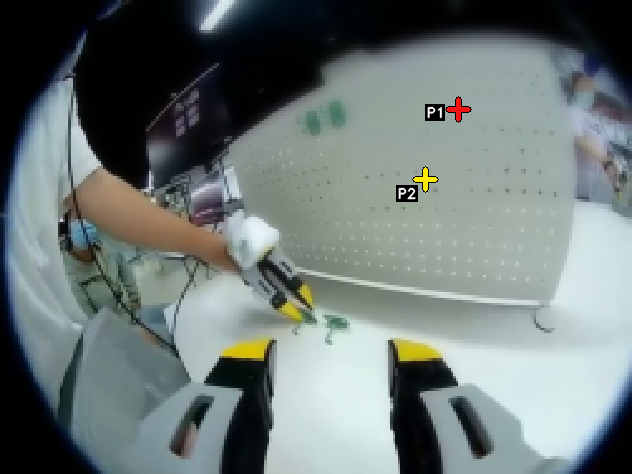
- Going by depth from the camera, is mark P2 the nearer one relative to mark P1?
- nope
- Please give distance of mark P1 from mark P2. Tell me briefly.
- They're about 11.1 cm apart.
